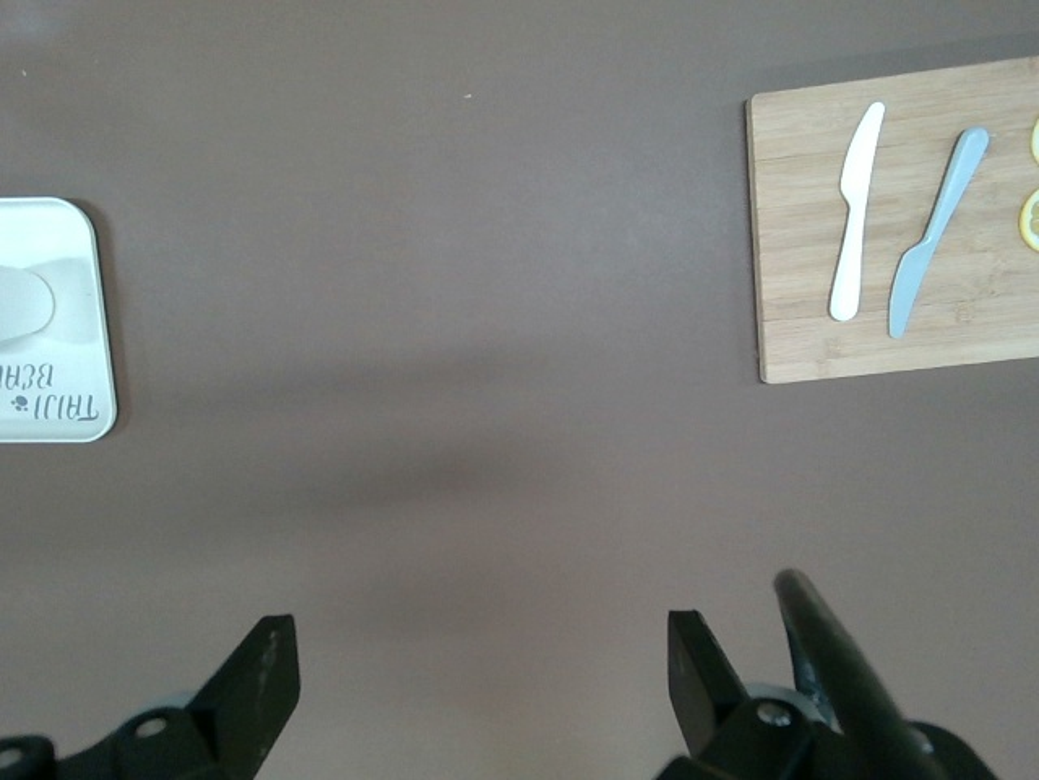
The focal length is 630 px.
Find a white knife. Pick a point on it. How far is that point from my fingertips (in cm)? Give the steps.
Where the fingertips would meet: pixel (481, 621), depth ≈ 16.4 cm
White knife: pixel (856, 174), depth ≈ 50.7 cm
Ahead = object depth - fingertip depth = 50.7 - 16.4 = 34.3 cm
Right of the fingertips ≈ 28.2 cm
Down from the fingertips ≈ -23.7 cm
Straight-line distance = √(ahead² + right² + down²) = √(34.3² + 28.2² + (-23.7)²) = 50.3 cm
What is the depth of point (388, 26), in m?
0.518
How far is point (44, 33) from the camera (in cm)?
52.9
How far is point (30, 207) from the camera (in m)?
0.551
